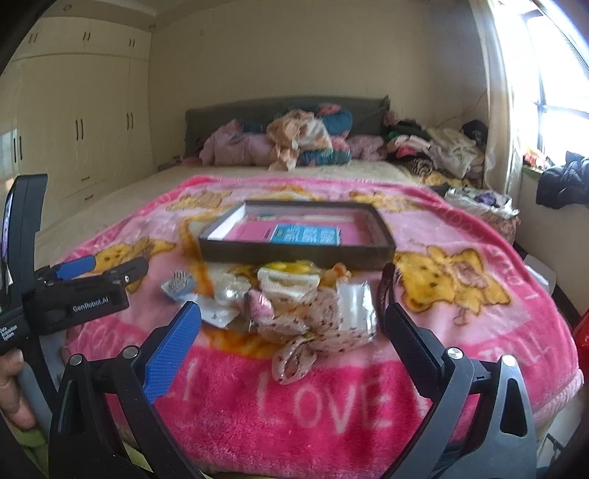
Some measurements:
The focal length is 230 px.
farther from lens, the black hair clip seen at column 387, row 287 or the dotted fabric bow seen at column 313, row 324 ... black hair clip
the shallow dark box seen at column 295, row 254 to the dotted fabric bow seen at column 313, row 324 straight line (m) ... 0.124
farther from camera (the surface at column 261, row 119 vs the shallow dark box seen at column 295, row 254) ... surface at column 261, row 119
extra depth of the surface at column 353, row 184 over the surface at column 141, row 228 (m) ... 0.341
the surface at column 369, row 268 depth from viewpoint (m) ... 0.314
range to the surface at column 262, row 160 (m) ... 1.368
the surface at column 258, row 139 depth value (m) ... 1.359
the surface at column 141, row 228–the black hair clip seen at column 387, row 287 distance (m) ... 0.558
